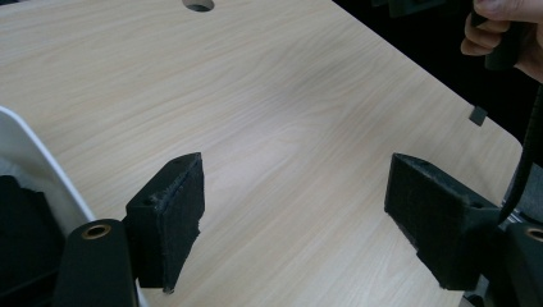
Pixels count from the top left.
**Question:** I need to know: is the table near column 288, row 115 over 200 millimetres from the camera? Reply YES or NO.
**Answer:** YES

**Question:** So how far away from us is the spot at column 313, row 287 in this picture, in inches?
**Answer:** approximately 9.9 inches

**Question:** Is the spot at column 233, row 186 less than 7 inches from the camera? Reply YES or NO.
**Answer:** NO

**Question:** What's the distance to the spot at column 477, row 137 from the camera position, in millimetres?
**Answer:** approximately 424 millimetres

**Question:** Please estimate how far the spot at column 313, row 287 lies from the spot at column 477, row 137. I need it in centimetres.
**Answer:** approximately 35.8 centimetres

